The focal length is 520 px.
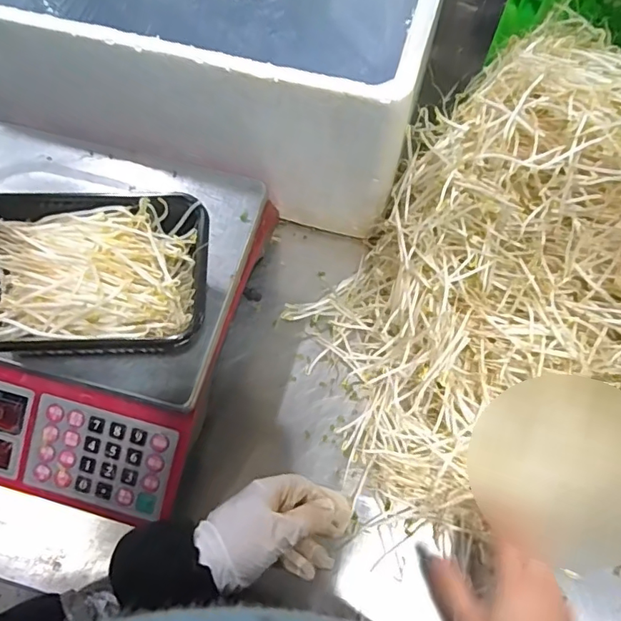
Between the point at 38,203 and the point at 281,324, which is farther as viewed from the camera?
the point at 281,324

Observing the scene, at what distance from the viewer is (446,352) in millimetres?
464

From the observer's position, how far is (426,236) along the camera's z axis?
47.1 cm

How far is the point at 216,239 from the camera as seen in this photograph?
1.481ft

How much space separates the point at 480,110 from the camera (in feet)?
1.484

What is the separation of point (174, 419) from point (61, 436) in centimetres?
9.8

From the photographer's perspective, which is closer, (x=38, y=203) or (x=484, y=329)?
(x=38, y=203)

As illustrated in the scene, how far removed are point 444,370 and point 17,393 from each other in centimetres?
36.1

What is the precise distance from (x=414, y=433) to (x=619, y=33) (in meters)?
0.651

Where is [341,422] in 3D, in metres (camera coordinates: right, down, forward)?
(0.029, 0.106, 0.491)

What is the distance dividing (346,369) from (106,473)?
231 mm

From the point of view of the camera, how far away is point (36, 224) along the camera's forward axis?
0.385m

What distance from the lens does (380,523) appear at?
455 millimetres

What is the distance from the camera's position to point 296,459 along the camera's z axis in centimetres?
48.0

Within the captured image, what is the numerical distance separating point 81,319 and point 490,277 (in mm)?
347

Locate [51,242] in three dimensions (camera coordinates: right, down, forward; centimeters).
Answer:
(-18.5, -4.8, 37.4)

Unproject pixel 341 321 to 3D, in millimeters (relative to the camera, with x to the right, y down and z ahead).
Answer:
(32, 12, 522)

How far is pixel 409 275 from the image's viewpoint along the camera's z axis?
18.76 inches

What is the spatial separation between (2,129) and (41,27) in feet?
0.433

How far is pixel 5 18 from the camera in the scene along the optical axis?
0.430 metres

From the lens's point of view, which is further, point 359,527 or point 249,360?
point 249,360
